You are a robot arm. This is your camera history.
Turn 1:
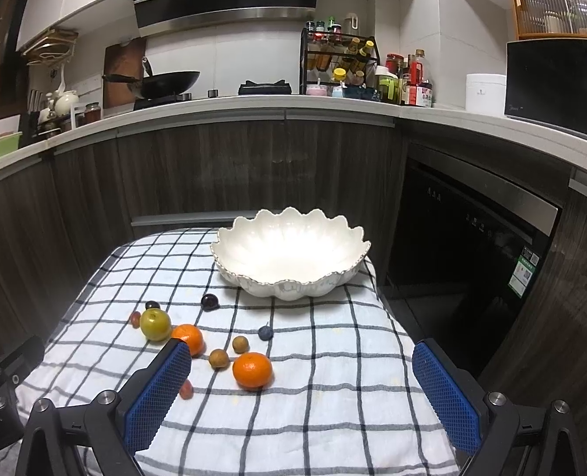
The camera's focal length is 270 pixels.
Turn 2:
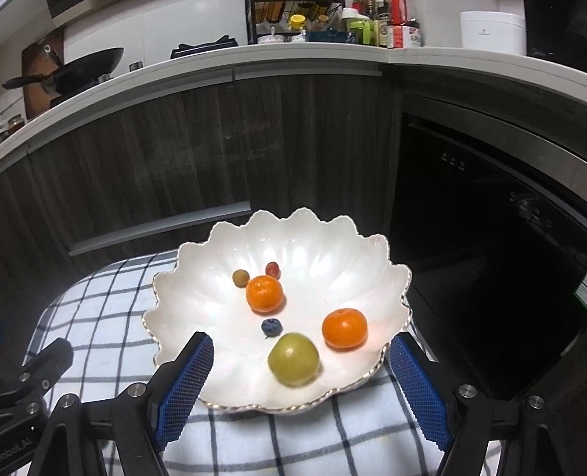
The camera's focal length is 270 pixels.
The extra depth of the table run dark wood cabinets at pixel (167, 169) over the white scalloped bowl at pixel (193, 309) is 28.2 centimeters.
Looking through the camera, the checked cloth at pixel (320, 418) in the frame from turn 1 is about 24.2 centimeters away.
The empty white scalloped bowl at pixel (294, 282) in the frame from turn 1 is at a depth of 36.8 centimeters.
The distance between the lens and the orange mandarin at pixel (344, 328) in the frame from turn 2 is 24.7 centimeters.
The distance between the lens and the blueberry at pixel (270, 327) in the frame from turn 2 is 28.3 centimeters.
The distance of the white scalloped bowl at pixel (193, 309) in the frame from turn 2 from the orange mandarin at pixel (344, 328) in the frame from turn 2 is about 18.6 centimeters.
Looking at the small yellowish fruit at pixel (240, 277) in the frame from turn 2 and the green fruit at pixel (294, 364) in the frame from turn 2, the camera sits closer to the green fruit.
